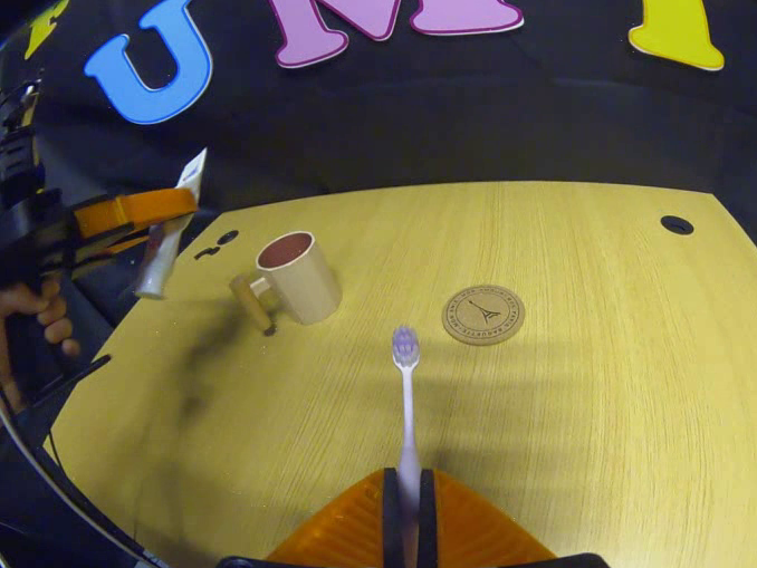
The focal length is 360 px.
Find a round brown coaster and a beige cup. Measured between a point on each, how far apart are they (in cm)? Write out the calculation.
Round brown coaster: at (485, 311), depth ≈ 40.0 cm
Beige cup: at (296, 275), depth ≈ 40.1 cm
Difference in the image plane ≈ 22.2 cm
Depth difference = 40.1 - 40.0 = 0.1 cm
Straight-line distance = √(difference in the image plane² + depth difference²) = √(22.2² + 0.1²) = 22.2 cm
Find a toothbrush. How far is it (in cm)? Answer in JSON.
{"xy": [405, 339], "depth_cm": 18.0}
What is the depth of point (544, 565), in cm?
6.1
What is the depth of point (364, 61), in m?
0.401
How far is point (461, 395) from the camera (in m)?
0.334
